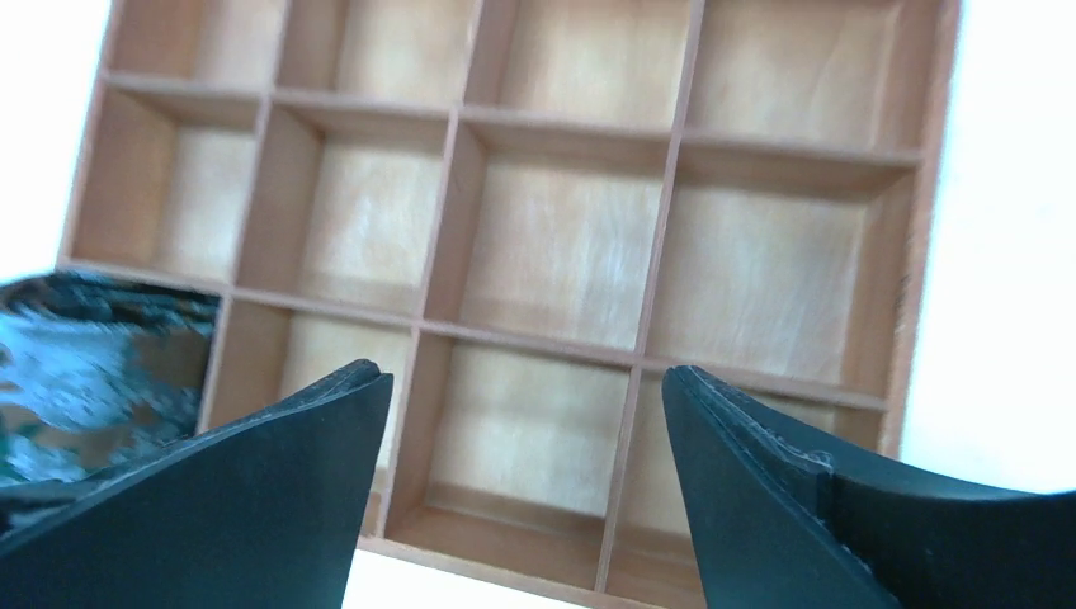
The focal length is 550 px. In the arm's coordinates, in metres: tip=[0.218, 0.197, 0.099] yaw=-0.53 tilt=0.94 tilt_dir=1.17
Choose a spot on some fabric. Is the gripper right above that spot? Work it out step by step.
Fabric: pixel (105, 339)
Spot straight below the gripper: (566, 357)
Offset right in the image ≈ -0.157 m
Offset up in the image ≈ 0.008 m
Image right, in the arm's axes = (cos(yaw), sin(yaw)) = (cos(-0.53), sin(-0.53)) = (0.863, -0.506)
Image up, in the arm's axes = (-sin(yaw), cos(yaw)) = (0.506, 0.863)
Move = offset right × image right + offset up × image up = -0.157 × (0.863, -0.506) + 0.008 × (0.506, 0.863) = (-0.131, 0.086) m
New position = tip + move = (0.218, 0.197) + (-0.131, 0.086) = (0.087, 0.283) m
Distance to move = √((-0.131)² + 0.086²) = 0.157 m
Lined up (within 0.02 m)? 0.157 ≥ 0.02, so no
